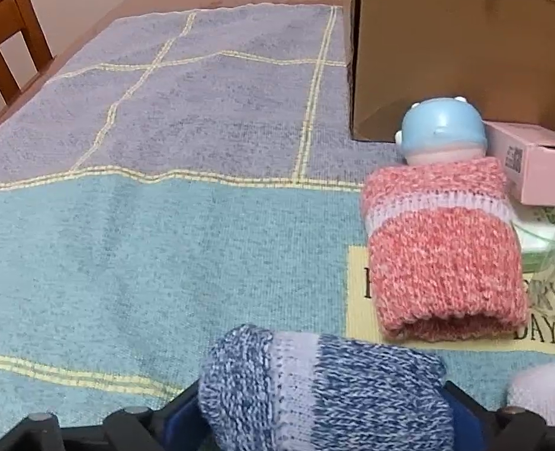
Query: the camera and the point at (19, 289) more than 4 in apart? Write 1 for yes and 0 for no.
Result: 1
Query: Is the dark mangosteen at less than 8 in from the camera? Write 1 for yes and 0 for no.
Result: I don't see the dark mangosteen anywhere in the frame.
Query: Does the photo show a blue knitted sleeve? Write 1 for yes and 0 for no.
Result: 1
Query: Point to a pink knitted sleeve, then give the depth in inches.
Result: (438, 251), 6 in
